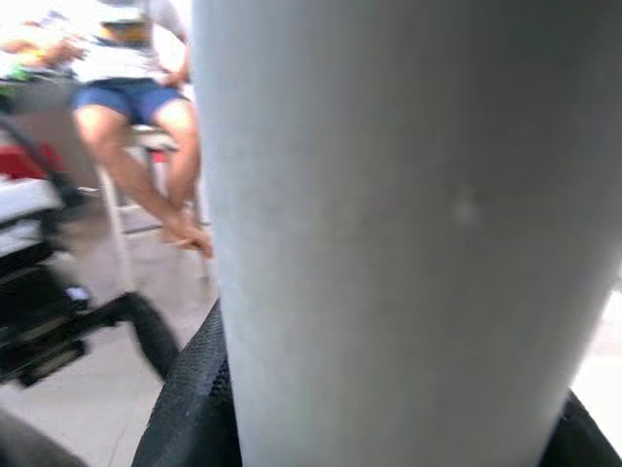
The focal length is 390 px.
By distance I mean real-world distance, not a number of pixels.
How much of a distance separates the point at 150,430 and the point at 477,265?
5.3cm

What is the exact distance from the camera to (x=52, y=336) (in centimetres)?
18.7

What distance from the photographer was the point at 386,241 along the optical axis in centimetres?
4.7

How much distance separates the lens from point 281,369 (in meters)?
0.06

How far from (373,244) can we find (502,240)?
0.01m

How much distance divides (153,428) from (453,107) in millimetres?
61

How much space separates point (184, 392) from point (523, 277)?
0.05m

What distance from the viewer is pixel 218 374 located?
6.6 cm

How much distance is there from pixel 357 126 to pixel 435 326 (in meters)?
0.03

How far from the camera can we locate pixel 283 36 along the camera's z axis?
0.04 meters

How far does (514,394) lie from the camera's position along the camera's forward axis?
5.7 centimetres

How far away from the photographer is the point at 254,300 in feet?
0.18

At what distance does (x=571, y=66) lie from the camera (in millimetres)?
41

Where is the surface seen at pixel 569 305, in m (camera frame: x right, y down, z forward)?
(0.034, 0.010, 0.052)

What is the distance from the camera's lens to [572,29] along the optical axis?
0.04 meters

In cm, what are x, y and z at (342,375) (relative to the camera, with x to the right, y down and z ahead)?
(0.4, 2.0, 5.5)

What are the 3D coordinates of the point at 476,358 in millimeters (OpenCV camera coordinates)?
(22, 17, 53)
